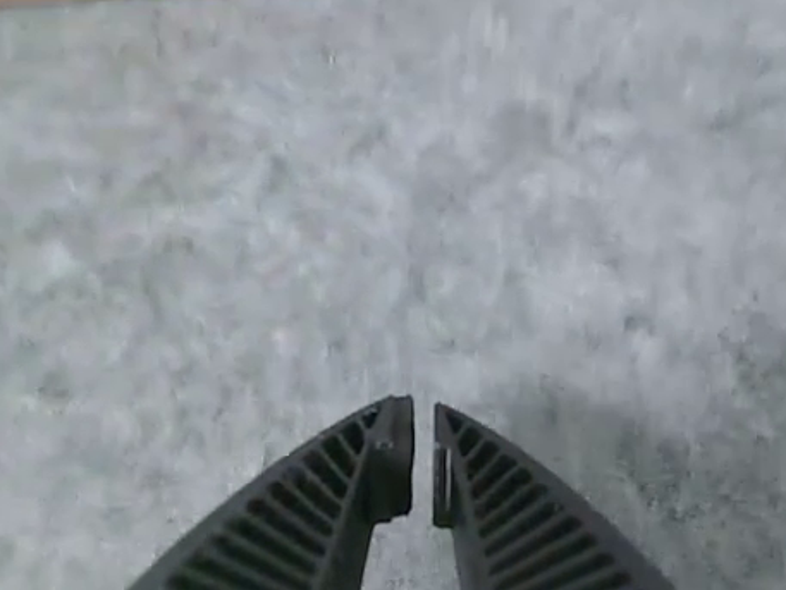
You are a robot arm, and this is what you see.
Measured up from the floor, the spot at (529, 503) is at 6.2 cm.
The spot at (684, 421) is 0.0 cm above the floor.
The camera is 17.2 cm above the floor.
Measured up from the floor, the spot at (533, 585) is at 7.6 cm.
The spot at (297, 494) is 6.6 cm above the floor.
